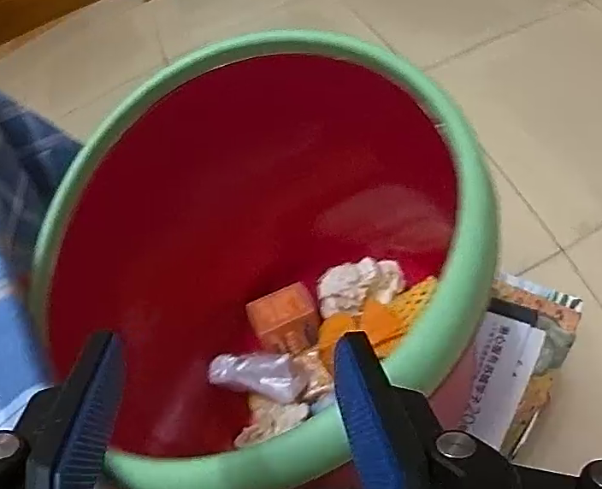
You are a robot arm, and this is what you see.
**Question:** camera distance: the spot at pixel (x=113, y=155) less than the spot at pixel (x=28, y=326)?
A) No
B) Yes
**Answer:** A

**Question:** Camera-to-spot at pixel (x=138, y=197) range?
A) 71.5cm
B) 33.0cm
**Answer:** B

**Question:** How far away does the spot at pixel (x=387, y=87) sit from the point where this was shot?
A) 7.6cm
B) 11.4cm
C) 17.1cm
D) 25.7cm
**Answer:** D

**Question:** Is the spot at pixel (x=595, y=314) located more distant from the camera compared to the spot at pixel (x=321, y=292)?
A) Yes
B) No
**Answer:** A

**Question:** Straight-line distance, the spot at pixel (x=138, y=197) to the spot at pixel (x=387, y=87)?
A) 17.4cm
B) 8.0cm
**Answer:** A

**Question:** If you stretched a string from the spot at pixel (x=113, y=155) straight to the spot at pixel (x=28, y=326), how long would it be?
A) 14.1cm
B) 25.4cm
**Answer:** A

